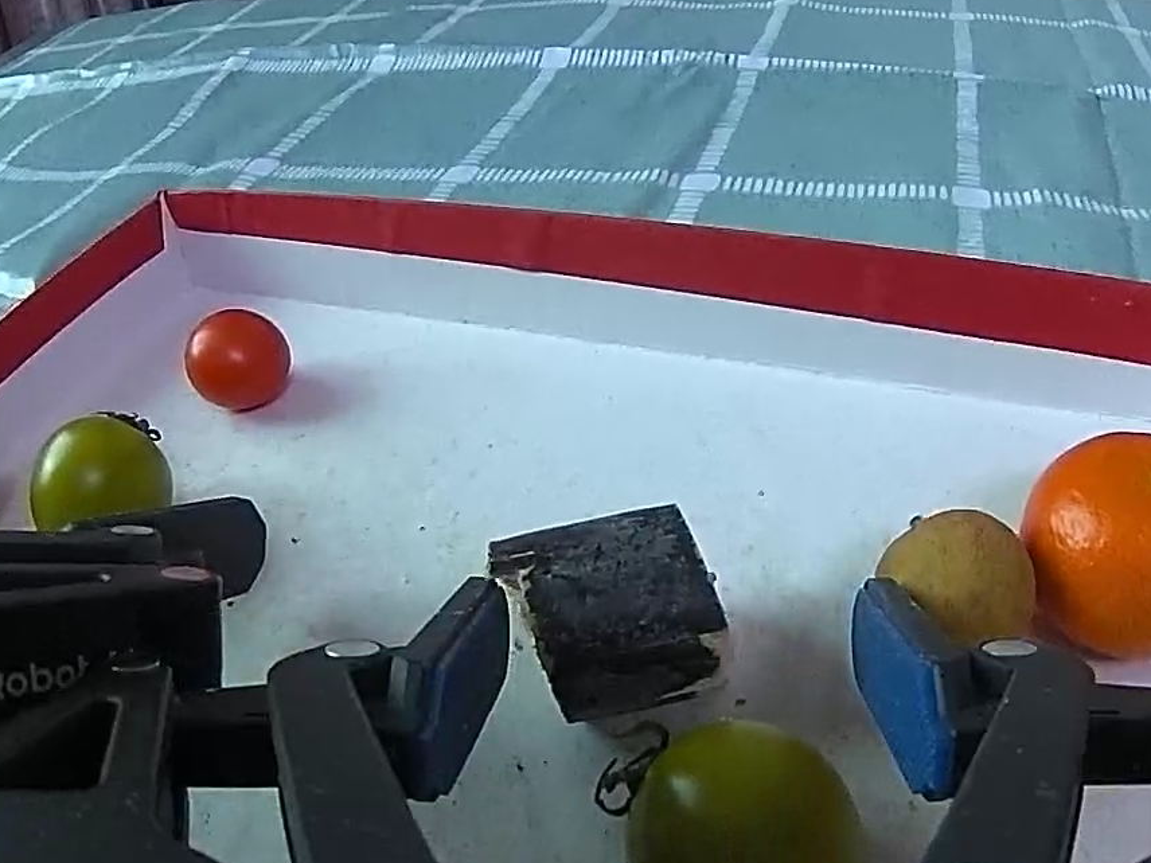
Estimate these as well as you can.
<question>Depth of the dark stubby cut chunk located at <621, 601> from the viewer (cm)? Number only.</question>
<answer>13.9</answer>
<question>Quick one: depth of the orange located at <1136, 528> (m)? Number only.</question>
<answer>0.161</answer>
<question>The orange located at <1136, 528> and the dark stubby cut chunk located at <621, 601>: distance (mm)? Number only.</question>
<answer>90</answer>
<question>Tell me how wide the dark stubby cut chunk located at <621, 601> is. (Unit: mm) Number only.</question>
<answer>26</answer>
